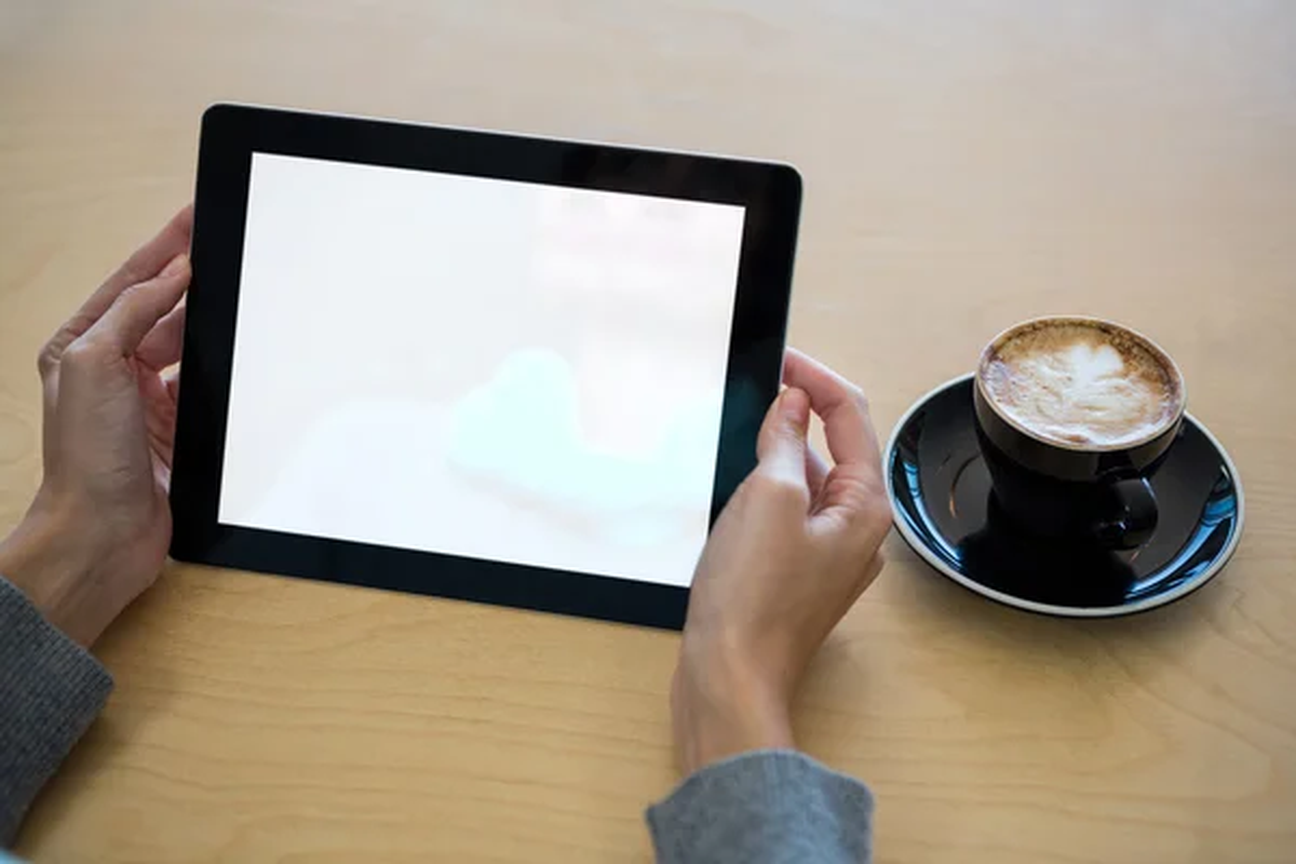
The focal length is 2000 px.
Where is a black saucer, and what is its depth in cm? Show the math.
Location: (1035, 562)
Endpoints: (888, 489), (1230, 554)
Apparent span = √((1230 − 888)² + (554 − 489)²) = 348 px
True span ≈ 14.2 cm
Distance = focal length × true span ÷ apparent span = 2000 × 14.2 ÷ 348 = 81.6 cm
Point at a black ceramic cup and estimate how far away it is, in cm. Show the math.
Location: (1072, 465)
Endpoints: (981, 355), (1148, 536)
Apparent span = √((1148 − 981)² + (536 − 355)²) = 246 px
True span ≈ 9.8 cm
Distance = focal length × true span ÷ apparent span = 2000 × 9.8 ÷ 246 = 79.7 cm
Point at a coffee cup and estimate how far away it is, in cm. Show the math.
Location: (1076, 426)
Endpoints: (1055, 318), (1100, 545)
Apparent span = √((1100 − 1055)² + (545 − 318)²) = 231 px
True span ≈ 9.2 cm
Distance = focal length × true span ÷ apparent span = 2000 × 9.2 ÷ 231 = 79.7 cm
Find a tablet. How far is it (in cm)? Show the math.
Location: (474, 357)
Endpoints: (184, 353), (780, 361)
Apparent span = √((780 − 184)² + (361 − 353)²) = 596 px
True span ≈ 23.8 cm
Distance = focal length × true span ÷ apparent span = 2000 × 23.8 ÷ 596 = 79.9 cm
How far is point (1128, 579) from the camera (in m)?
0.797
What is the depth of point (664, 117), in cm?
101.9
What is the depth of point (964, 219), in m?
0.959
